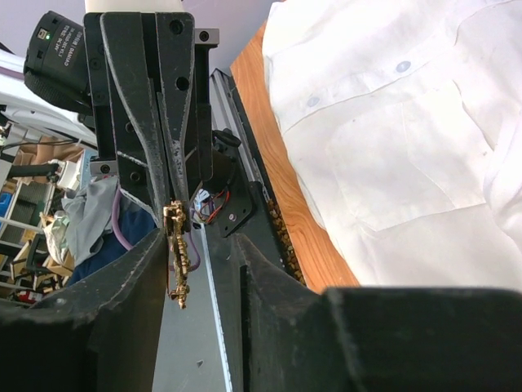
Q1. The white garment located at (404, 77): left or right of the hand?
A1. Right

